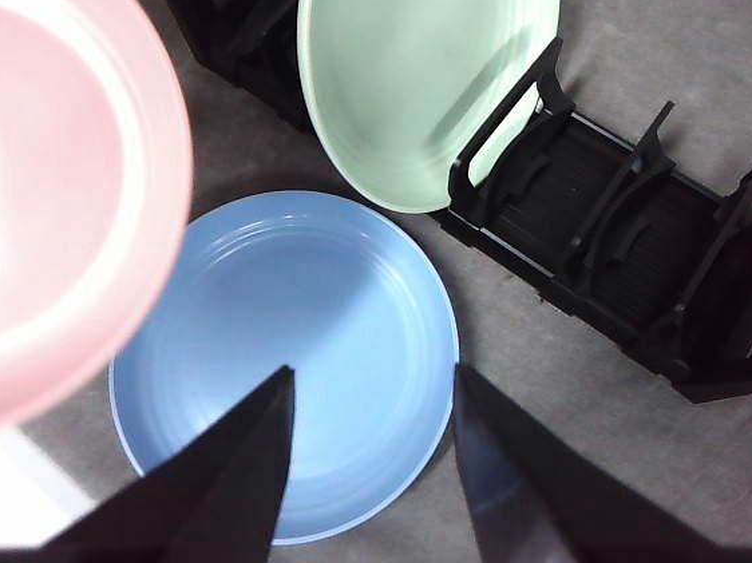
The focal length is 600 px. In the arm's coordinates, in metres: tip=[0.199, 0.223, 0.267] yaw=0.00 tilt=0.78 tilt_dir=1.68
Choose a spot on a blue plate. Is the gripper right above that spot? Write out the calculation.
Blue plate: pixel (301, 281)
Spot straight below the gripper: (410, 455)
Offset right in the image ≈ -0.067 m
Offset up in the image ≈ 0.104 m
Image right, in the arm's axes = (cos(yaw), sin(yaw)) = (cos(0.00), sin(0.00)) = (1.000, 0.000)
Image up, in the arm's axes = (-sin(yaw), cos(yaw)) = (0.000, 1.000)
Move = offset right · image right + offset up · image up = -0.067 · (1.000, 0.000) + 0.104 · (0.000, 1.000) = (-0.067, 0.104) m
New position = tip + move = (0.199, 0.223) + (-0.067, 0.104) = (0.132, 0.327) m
Distance to move = √((-0.067)² + 0.104²) = 0.124 m
Lined up (within 0.02 m)? 0.124 ≥ 0.02, so no
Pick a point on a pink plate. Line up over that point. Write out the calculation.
Pink plate: pixel (60, 141)
Spot straight below the gripper: (410, 455)
Offset right in the image ≈ -0.141 m
Offset up in the image ≈ 0.117 m
Image right, in the arm's axes = (cos(yaw), sin(yaw)) = (cos(0.00), sin(0.00)) = (1.000, 0.000)
Image up, in the arm's axes = (-sin(yaw), cos(yaw)) = (0.000, 1.000)
Move = offset right · image right + offset up · image up = -0.141 · (1.000, 0.000) + 0.117 · (0.000, 1.000) = (-0.141, 0.117) m
New position = tip + move = (0.199, 0.223) + (-0.141, 0.117) = (0.058, 0.340) m
Distance to move = √((-0.141)² + 0.117²) = 0.183 m
Lined up to begin with (within 0.02 m)? 0.183 ≥ 0.02, so no
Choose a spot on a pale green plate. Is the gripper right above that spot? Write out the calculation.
Pale green plate: pixel (427, 15)
Spot straight below the gripper: (410, 455)
Offset right in the image ≈ 0.016 m
Offset up in the image ≈ 0.232 m
Image right, in the arm's axes = (cos(yaw), sin(yaw)) = (cos(0.00), sin(0.00)) = (1.000, 0.000)
Image up, in the arm's axes = (-sin(yaw), cos(yaw)) = (0.000, 1.000)
Move = offset right · image right + offset up · image up = 0.016 · (1.000, 0.000) + 0.232 · (0.000, 1.000) = (0.016, 0.232) m
New position = tip + move = (0.199, 0.223) + (0.016, 0.232) = (0.215, 0.455) m
Distance to move = √(0.016² + 0.232²) = 0.233 m
Lined up (within 0.02 m)? 0.233 ≥ 0.02, so no
